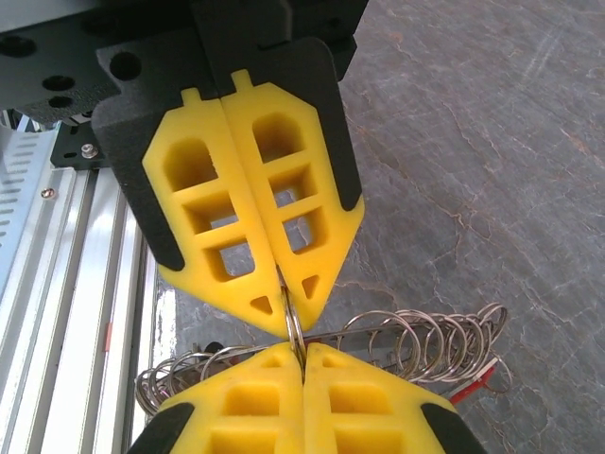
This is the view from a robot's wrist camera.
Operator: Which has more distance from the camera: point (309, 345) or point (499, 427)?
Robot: point (499, 427)
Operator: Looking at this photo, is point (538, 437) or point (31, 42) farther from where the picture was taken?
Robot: point (538, 437)
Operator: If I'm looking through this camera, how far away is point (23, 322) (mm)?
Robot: 250
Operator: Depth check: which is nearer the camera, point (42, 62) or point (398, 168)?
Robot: point (42, 62)
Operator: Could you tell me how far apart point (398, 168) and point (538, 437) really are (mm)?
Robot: 217
